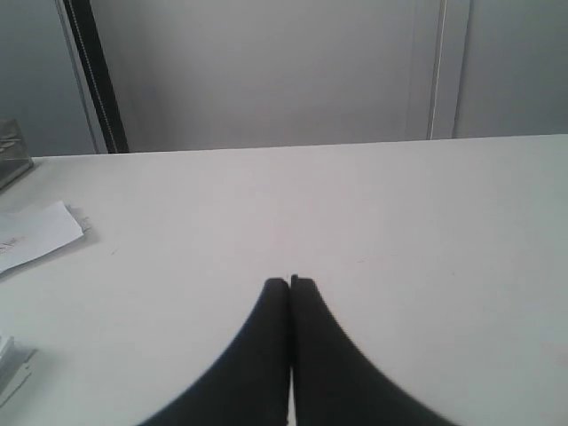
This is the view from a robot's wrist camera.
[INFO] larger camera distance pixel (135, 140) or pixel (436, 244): pixel (135, 140)
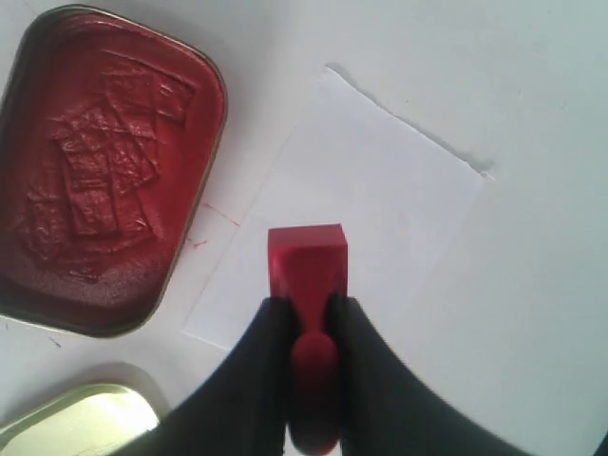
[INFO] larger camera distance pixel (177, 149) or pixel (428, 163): pixel (428, 163)
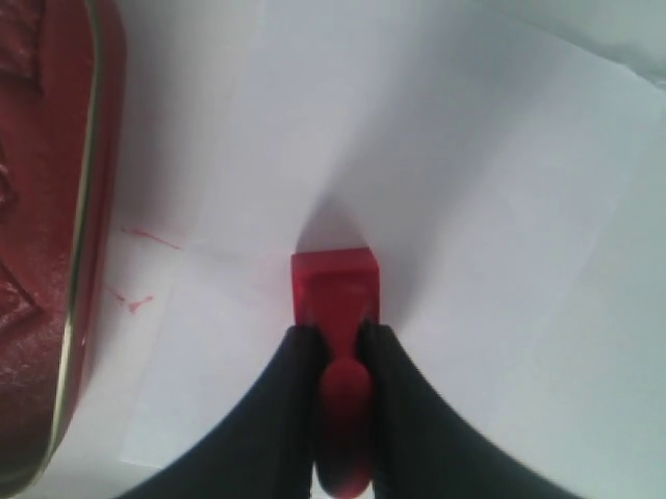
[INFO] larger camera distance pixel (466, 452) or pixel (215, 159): pixel (215, 159)
